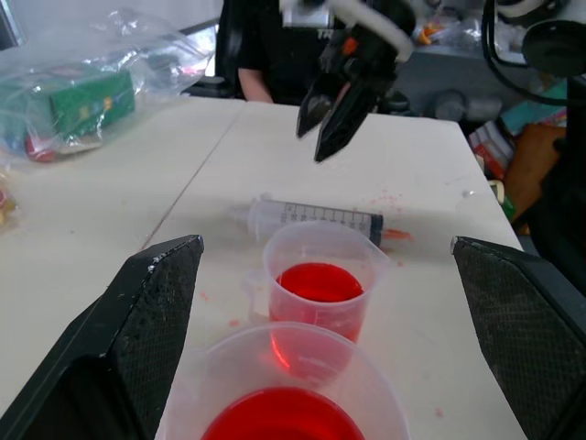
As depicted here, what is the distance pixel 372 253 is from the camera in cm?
25.0

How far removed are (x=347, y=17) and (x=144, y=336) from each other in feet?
0.887

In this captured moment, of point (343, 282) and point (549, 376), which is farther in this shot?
point (343, 282)

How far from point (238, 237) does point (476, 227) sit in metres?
0.270

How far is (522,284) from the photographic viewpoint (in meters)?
0.070

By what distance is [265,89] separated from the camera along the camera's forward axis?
3.525ft

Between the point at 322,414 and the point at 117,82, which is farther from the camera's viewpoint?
the point at 117,82

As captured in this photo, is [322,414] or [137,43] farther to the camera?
[137,43]

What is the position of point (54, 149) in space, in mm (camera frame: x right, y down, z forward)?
(-299, -95, 453)

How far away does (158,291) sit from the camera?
7.2cm

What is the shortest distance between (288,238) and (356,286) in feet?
0.192

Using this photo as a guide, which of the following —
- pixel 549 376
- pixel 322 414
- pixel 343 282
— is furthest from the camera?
pixel 343 282

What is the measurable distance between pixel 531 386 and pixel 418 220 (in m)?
0.363

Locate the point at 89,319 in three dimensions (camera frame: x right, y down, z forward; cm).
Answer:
(-3.4, 1.6, 6.1)

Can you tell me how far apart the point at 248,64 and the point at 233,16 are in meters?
0.135

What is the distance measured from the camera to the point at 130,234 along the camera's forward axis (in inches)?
14.41

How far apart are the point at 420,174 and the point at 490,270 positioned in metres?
0.448

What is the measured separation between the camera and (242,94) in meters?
1.092

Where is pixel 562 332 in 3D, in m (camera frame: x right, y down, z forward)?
(0.046, 0.018, 0.060)

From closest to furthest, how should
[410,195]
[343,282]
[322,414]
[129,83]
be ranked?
[322,414], [343,282], [410,195], [129,83]

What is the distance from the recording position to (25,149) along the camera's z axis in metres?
0.452

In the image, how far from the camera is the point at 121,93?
554 mm

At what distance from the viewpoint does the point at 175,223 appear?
384mm
